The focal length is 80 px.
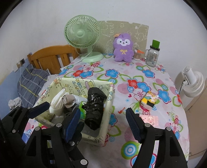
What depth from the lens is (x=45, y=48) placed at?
0.638m

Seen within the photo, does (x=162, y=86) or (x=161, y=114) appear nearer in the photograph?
(x=161, y=114)

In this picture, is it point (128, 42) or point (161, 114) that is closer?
point (161, 114)

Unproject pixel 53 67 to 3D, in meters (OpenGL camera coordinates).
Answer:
(-0.601, 0.260, -0.812)

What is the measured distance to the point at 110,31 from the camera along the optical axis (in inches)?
19.30

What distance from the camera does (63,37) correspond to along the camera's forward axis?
1.852 ft

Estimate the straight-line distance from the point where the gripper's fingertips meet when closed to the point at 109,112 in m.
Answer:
0.033

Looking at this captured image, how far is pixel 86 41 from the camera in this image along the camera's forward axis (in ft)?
1.275

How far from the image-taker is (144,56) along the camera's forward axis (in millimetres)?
519

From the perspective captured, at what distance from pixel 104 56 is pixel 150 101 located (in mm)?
477

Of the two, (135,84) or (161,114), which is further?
(135,84)

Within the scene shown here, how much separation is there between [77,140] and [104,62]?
0.489 meters

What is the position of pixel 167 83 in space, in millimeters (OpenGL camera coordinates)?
(376, 31, -346)

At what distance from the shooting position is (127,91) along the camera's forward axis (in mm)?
318

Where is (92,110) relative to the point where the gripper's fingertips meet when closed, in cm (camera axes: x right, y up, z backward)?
(-2.5, -1.5, -5.5)

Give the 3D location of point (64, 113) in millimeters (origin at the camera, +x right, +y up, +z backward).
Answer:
(-119, -78, -219)

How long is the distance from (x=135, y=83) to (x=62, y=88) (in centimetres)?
31.6

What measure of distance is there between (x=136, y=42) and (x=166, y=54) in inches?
11.82

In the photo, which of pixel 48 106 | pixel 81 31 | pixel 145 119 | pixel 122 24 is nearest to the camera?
pixel 48 106

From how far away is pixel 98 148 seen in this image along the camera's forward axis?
17.4 centimetres

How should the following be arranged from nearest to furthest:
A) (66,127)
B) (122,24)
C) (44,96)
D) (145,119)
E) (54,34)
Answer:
1. (66,127)
2. (44,96)
3. (145,119)
4. (122,24)
5. (54,34)

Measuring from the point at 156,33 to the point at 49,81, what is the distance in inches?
37.96

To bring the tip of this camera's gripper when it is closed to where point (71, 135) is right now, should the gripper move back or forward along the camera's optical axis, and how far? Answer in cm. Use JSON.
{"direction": "back", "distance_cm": 5.9}

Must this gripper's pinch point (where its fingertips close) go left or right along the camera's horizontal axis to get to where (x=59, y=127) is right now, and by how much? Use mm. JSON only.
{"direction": "left", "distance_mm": 46}

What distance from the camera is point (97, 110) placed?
0.611 feet

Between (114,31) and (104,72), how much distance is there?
0.355 meters

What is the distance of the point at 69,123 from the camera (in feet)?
0.245
